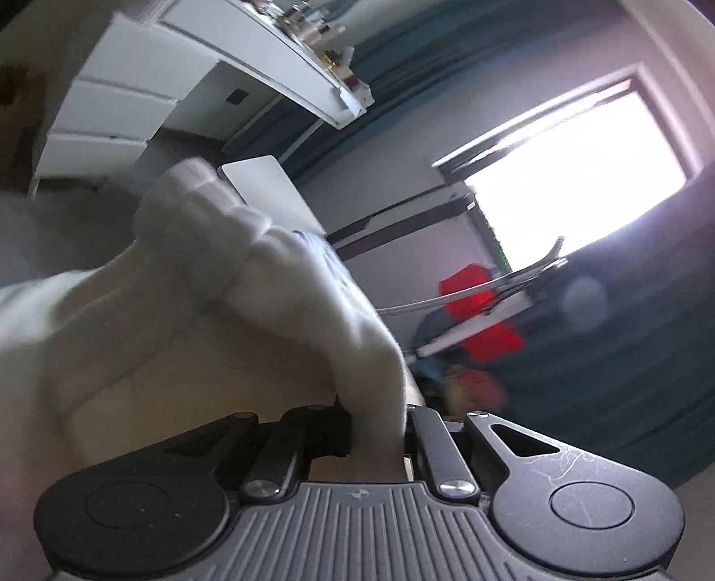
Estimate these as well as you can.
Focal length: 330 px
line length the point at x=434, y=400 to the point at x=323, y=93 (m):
1.26
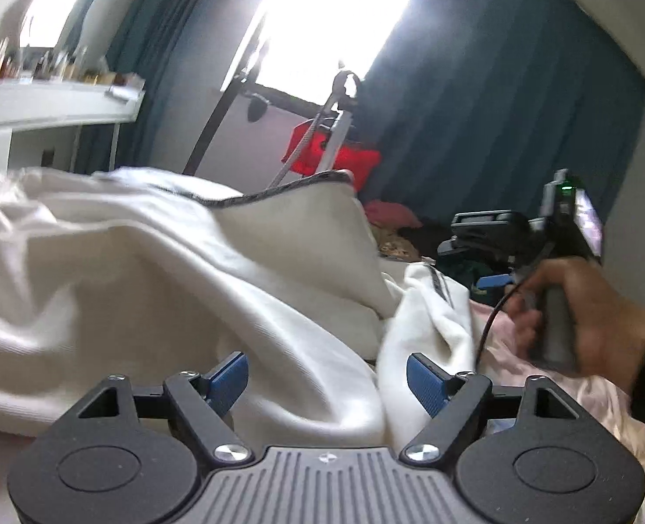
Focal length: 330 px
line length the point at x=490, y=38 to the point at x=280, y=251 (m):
1.66
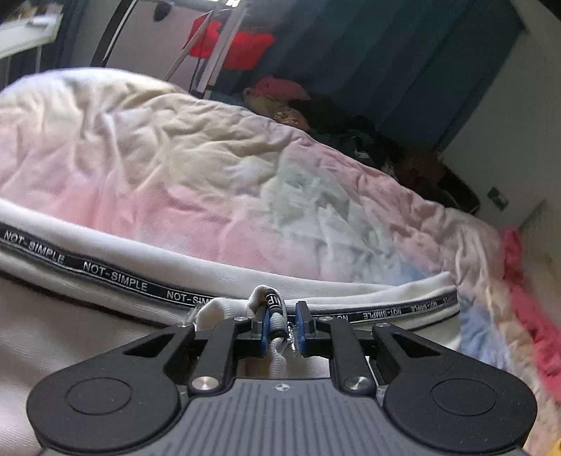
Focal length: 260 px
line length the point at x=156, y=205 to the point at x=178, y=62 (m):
0.90
